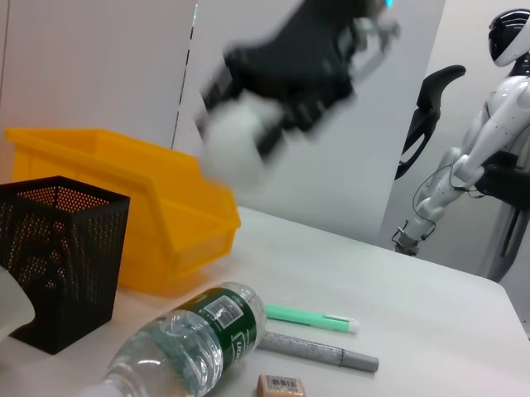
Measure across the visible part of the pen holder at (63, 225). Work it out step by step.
True span ≈ 13.9 cm
Opposite edges: (64, 178), (64, 347)
Apparent span = 347 − 178 = 169 px
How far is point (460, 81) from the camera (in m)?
2.386
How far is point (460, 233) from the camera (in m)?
2.466
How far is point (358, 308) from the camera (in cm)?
56.9
